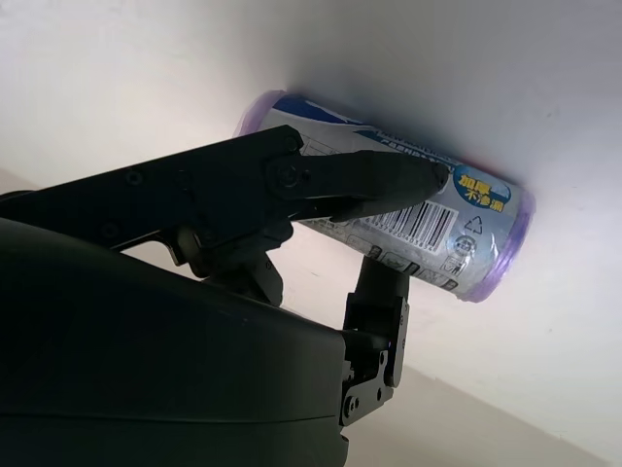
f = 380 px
Which is nearer to the camera, would you say: the spot at pixel (24, 69) or the spot at pixel (83, 39)? Answer: the spot at pixel (83, 39)
The spot at pixel (524, 326) — depth? Answer: 0.238 metres
Could you estimate how far the spot at pixel (89, 55) is from the camera? Answer: 0.203 metres
If you measured straight from the spot at pixel (83, 39) to the spot at pixel (558, 361) with a ruler, what would you get? Answer: 0.345 metres
The spot at pixel (558, 361) — depth? Answer: 0.257 metres
Figure out whether the spot at pixel (415, 62) or the spot at pixel (602, 42) is nearer the camera. Answer: the spot at pixel (602, 42)
